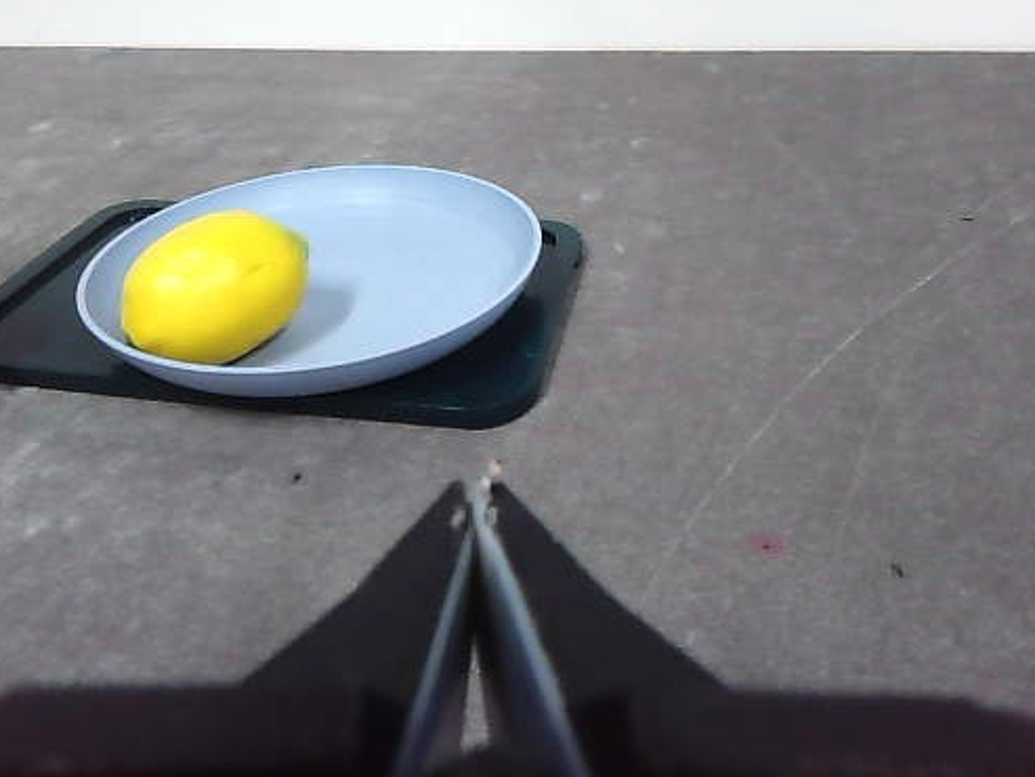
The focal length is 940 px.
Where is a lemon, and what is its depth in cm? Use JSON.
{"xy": [219, 282], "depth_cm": 35.2}
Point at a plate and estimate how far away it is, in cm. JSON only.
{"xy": [425, 253], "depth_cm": 45.0}
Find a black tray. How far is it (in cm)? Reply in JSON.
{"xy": [24, 337], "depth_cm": 41.8}
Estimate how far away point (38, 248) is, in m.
0.504
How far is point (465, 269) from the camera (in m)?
0.431
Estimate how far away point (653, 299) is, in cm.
42.3
